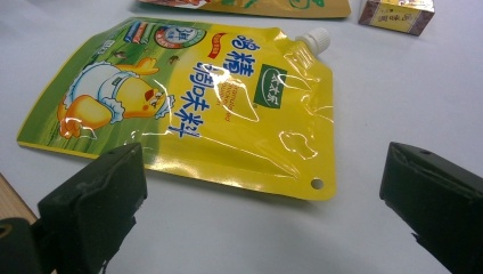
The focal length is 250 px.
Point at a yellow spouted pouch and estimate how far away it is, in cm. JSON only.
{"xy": [217, 107], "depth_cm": 16.0}
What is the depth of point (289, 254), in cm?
12.9
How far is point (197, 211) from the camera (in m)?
0.141
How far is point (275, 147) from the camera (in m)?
0.150
